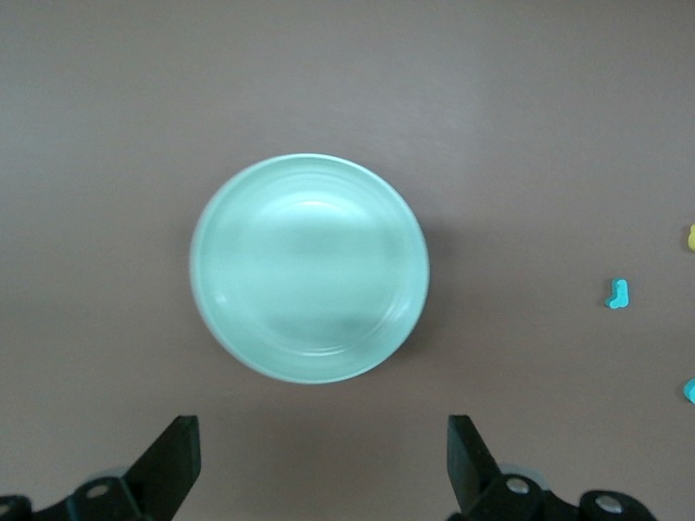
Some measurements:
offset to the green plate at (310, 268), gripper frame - 1.0 inches to the left, then 1.6 inches up, then 8.3 inches forward.
